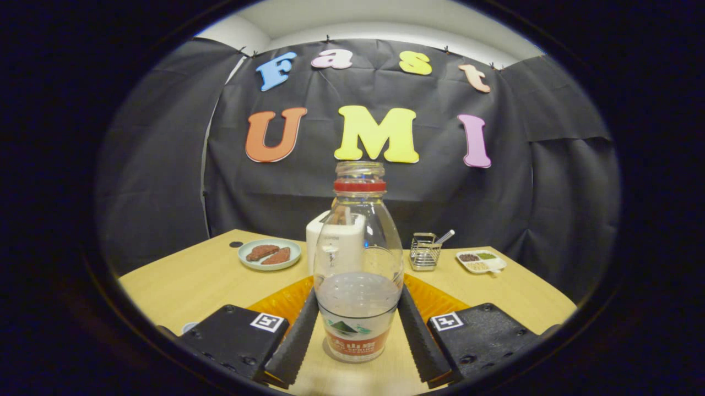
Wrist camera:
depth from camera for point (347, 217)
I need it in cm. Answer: 9.8 cm
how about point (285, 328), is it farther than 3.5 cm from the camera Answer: yes
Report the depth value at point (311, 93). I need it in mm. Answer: 697 mm
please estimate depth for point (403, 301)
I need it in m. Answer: 0.103 m
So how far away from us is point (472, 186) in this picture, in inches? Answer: 26.5 in
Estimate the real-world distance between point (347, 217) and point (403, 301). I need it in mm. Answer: 77 mm
